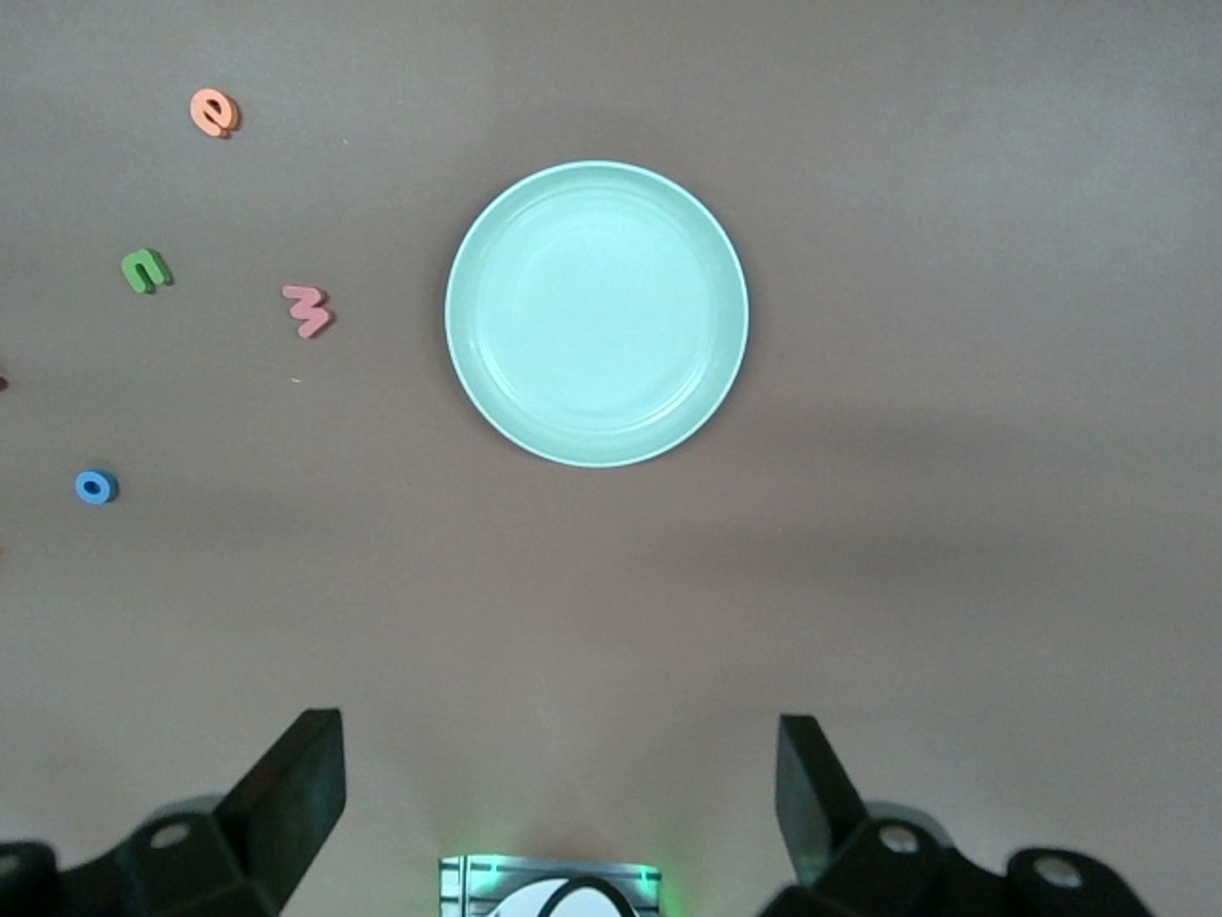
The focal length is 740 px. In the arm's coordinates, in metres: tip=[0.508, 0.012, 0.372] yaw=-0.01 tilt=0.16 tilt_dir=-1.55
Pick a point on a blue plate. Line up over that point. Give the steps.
Blue plate: at (596, 297)
Spot straight below the gripper: (591, 401)
Error right in the image ~ 0.004 m
Error up in the image ~ 0.072 m
Image right, in the arm's axes = (cos(yaw), sin(yaw)) = (cos(-0.01), sin(-0.01)) = (1.000, -0.010)
Image up, in the arm's axes = (-sin(yaw), cos(yaw)) = (0.010, 1.000)
Move = error right * image right + error up * image up = 0.004 * (1.000, -0.010) + 0.072 * (0.010, 1.000) = (0.005, 0.072) m
New position = tip + move = (0.508, 0.012) + (0.005, 0.072) = (0.513, 0.084) m
Distance to move = sqrt(0.005**2 + 0.072**2) = 0.072 m
Lined up before moving (within 0.02 m)? 0.072 >= 0.02, so no
